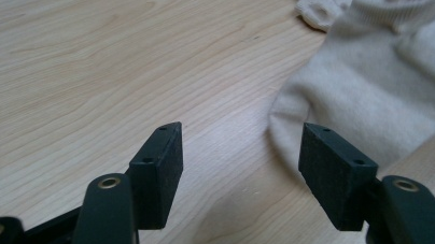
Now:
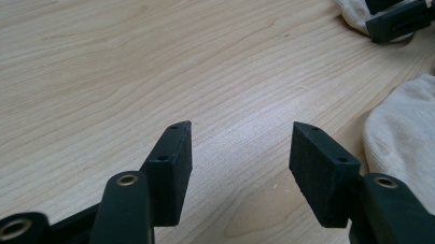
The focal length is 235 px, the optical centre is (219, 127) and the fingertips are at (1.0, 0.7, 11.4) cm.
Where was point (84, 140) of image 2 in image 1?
[52, 154]
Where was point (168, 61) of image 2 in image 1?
[138, 70]
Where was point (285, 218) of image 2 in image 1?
[255, 221]
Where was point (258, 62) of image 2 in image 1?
[229, 66]
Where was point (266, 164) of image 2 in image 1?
[236, 168]
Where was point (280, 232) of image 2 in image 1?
[250, 235]
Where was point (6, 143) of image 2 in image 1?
out of view
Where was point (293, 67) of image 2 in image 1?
[263, 69]
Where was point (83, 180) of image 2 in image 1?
[51, 195]
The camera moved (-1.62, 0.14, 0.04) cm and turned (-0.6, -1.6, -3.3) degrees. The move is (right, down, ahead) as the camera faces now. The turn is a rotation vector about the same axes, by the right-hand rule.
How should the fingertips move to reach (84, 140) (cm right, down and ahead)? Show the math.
Same point in image 1: (52, 154)
Lens distortion: small
Without the rotation = (52, 154) rotated by (0.6, 1.6, 3.3) degrees = (61, 142)
Shift in x = 61 - 84 = -23 px
Pixels from centre = 61 - 219 = -158 px
Depth = (focal length · move right - pixels from centre · move ahead) / shift = (235 · (-1.62) - (-158) · 0.04) / (-23) = (-380.7 - (-6.32)) / (-23) = -374.38 / (-23) = 16.3 cm
Right of the camera = (x - centre x) · depth / focal length = (84 - 219) · 16.3 / 235 = -9.4 cm
Down from the camera = (y - centre y) · depth / focal length = (140 - 127) · 16.3 / 235 = 0.9 cm
From the fingertips = (right, down, depth) - fingertips = (-9.4, 0.9, 16.3) - (1.0, 0.7, 11.4) = (-10.4, 0.2, 4.9) cm
If I closed now, would that point be between the fingertips? no
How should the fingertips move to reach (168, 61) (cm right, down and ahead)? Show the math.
Same point in image 1: (138, 70)
Lens distortion: small
Without the rotation = (138, 70) rotated by (0.6, 1.6, 3.3) degrees = (149, 64)
Shift in x = 149 - 168 = -19 px
Pixels from centre = 149 - 219 = -70 px
Depth = (focal length · move right - pixels from centre · move ahead) / shift = (235 · (-1.62) - (-70) · 0.04) / (-19) = (-380.7 - (-2.8)) / (-19) = -377.9 / (-19) = 19.9 cm
Right of the camera = (x - centre x) · depth / focal length = (168 - 219) · 19.9 / 235 = -4.3 cm
Down from the camera = (y - centre y) · depth / focal length = (61 - 127) · 19.9 / 235 = -5.6 cm
From the fingertips = (right, down, depth) - fingertips = (-4.3, -5.6, 19.9) - (1.0, 0.7, 11.4) = (-5.3, -6.3, 8.5) cm
If I closed now, would that point be between the fingertips? no
